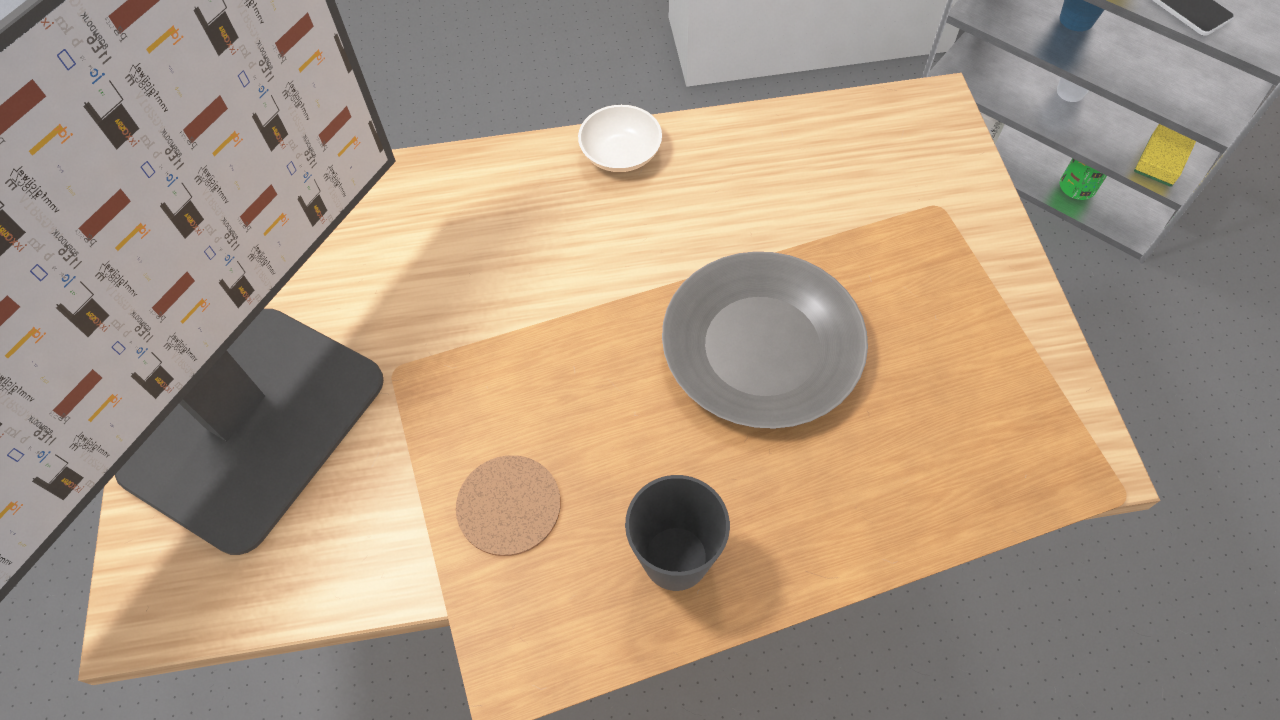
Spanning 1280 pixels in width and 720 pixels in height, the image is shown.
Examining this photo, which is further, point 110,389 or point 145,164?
point 110,389

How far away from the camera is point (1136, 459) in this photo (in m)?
0.837

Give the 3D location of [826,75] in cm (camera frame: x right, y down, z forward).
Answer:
(44.3, -67.5, 215.2)

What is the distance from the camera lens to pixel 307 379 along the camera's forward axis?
2.904 ft

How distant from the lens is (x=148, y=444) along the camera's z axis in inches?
33.66

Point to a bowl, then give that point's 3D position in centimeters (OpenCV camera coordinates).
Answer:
(620, 138), at (-2.2, -25.3, 103.5)

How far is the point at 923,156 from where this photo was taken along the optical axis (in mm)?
1018

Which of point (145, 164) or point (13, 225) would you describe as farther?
point (145, 164)

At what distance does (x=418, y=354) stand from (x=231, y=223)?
0.236 meters

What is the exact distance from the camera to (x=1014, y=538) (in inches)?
31.54

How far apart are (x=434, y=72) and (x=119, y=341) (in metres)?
1.659

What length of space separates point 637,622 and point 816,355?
0.311m

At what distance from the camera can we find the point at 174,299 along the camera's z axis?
2.311 ft

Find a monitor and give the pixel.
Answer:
(172, 259)

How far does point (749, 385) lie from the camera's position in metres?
0.875

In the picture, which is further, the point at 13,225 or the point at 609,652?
the point at 609,652

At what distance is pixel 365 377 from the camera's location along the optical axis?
0.885 metres

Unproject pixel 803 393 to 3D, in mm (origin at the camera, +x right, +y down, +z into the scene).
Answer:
(156, 32, 866)

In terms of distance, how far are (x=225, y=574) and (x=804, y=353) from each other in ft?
1.874
